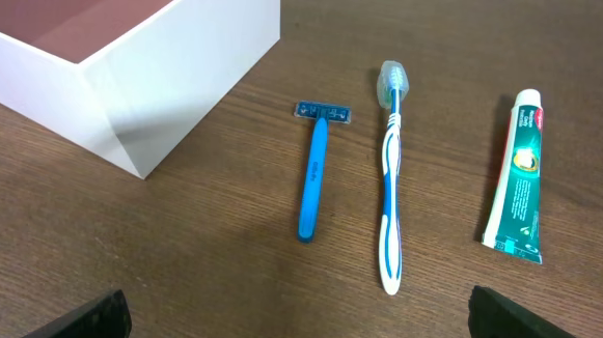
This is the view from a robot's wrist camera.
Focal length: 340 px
Operator: Tell me the gap between the fingertips and the toothpaste tube seen at column 517, row 171. Give it in cm.
Robot: 20.6
Operator: From the fingertips, how far forward (along the gripper axis) is the blue razor seen at column 314, row 176 in cm?
Robot: 13.2
Operator: How much more must the gripper move forward for its fingers to be level with the toothbrush seen at column 392, row 176 in cm?
Robot: 13.8
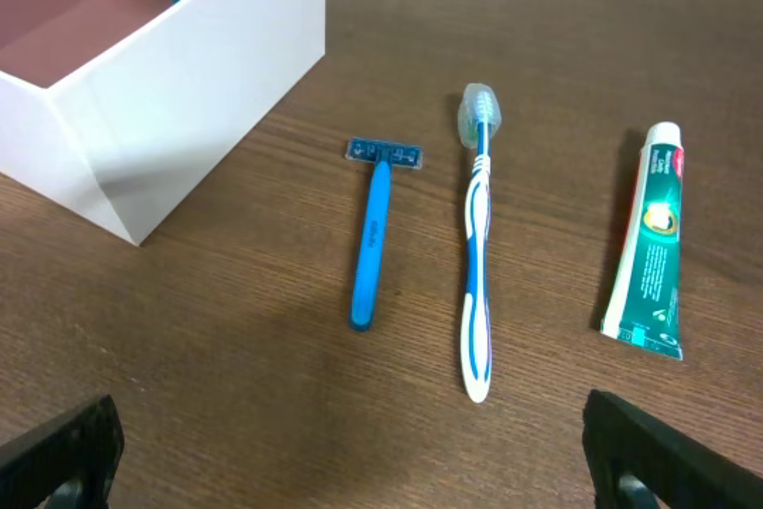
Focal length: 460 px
Operator: Tell me the gap between the fingertips and the blue razor seen at column 370, row 241. Give it in cm.
Robot: 13.3
Operator: From the fingertips, how far forward (along the gripper axis) is the toothbrush seen at column 476, row 255 in cm?
Robot: 13.1
Operator: How much more must the gripper move forward for its fingers to be level with the toothpaste tube seen at column 650, row 241 in cm?
Robot: 13.5
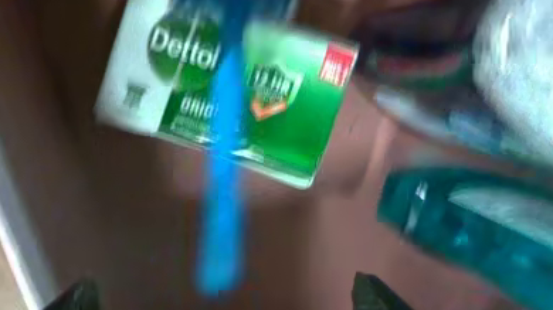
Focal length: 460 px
Operator: Tell me the gap between the fingertips and the green soap pack seen at column 260, row 95. Give it in cm.
Robot: 9.1
Operator: From the fingertips, how far forward (along the gripper axis) is the teal bottle seen at column 532, row 242 in cm?
Robot: 2.5
